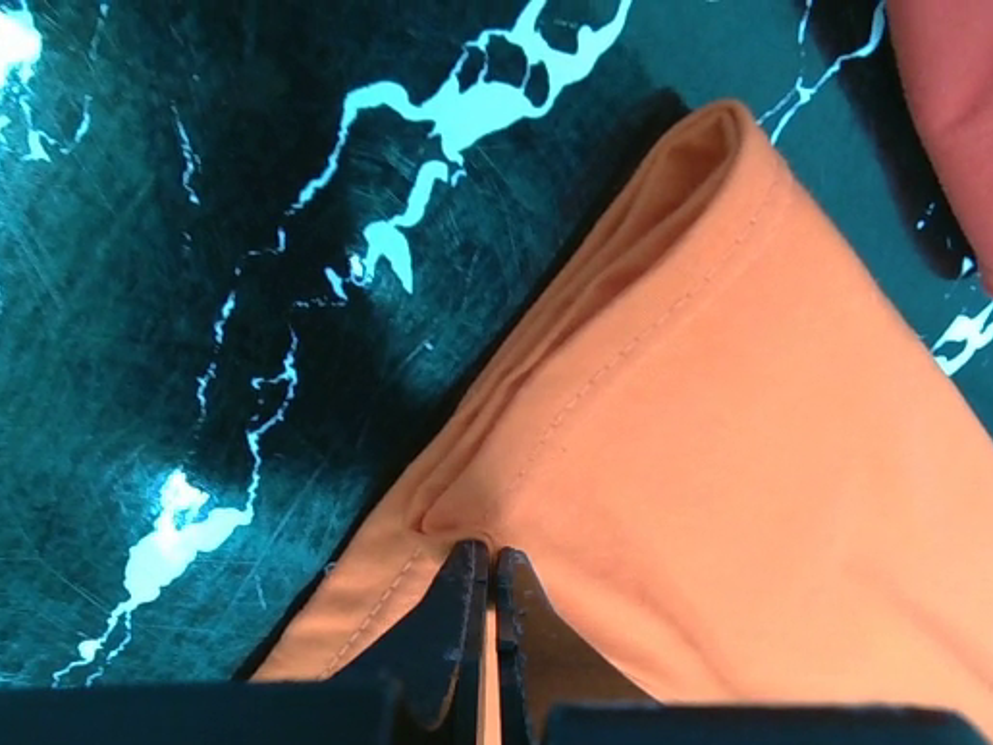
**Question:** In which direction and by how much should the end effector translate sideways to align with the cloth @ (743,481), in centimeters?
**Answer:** 6.0cm to the right

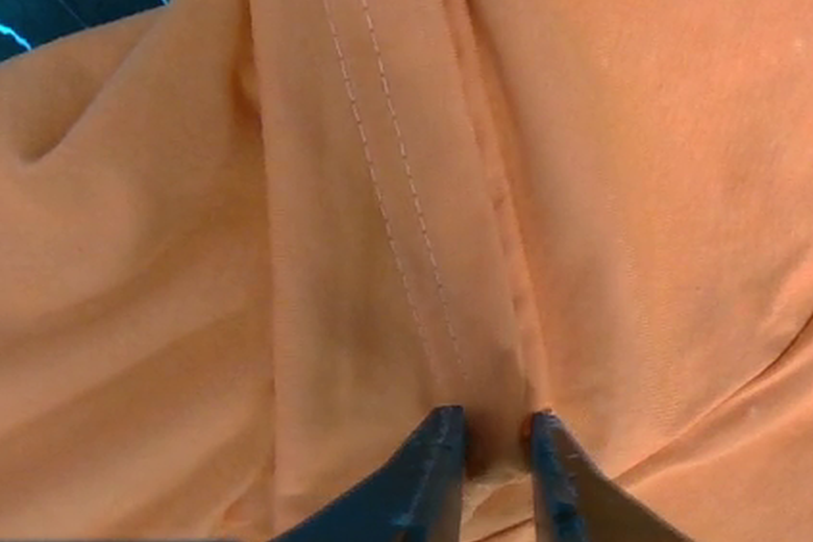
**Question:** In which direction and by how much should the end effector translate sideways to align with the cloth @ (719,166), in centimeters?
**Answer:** 4.4cm to the right

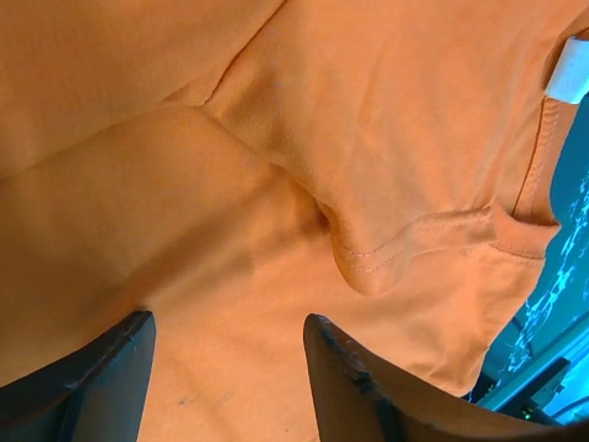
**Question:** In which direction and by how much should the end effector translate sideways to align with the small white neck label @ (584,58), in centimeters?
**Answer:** 15.5cm to the right

